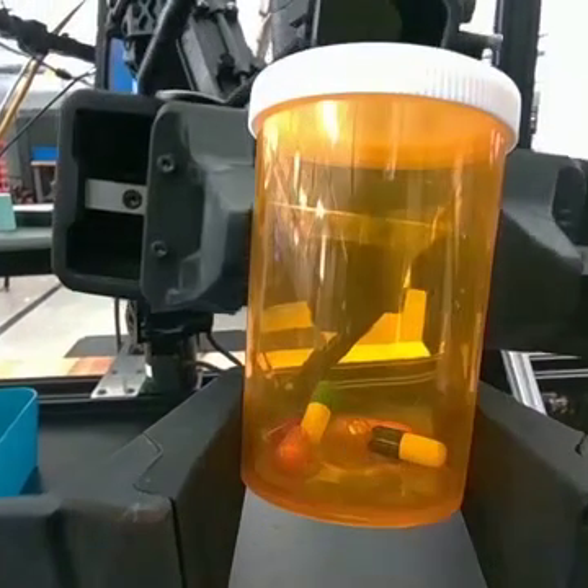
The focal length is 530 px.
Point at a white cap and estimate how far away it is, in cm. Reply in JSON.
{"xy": [350, 67], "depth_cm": 7.4}
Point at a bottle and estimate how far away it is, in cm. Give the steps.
Position in the image: (386, 116)
Edge pixels: (343, 524), (391, 44)
Apparent size = √((391 - 343)² + (524 - 44)²) = 482 px
Real size ≈ 6.9 cm
Depth = focal length · real size / apparent size = 530 · 6.9 / 482 = 7.6 cm
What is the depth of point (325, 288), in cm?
7.8
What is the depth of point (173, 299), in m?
0.149
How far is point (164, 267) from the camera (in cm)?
15.2
